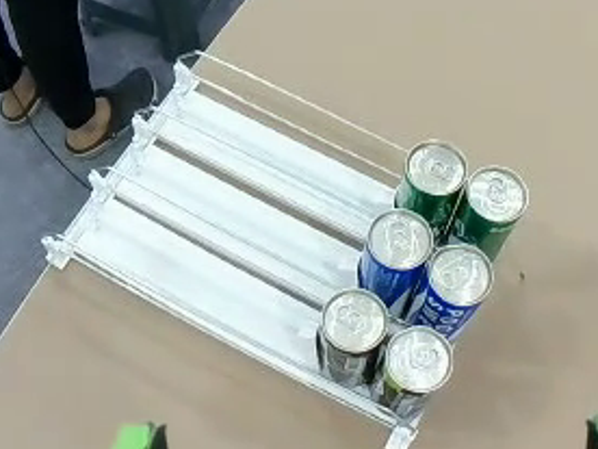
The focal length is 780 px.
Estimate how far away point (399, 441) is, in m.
0.656
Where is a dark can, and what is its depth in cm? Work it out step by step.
Location: (399, 250)
Edge pixels: (365, 248), (422, 268)
Size in the image = √((422 - 365)² + (268 - 248)²) = 60 px
Physical size ≈ 4.7 cm
Distance from the camera = focal length · physical size / size in the image = 780 · 4.7 / 60 = 61.1 cm
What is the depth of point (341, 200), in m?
0.763
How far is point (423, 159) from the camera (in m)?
0.640
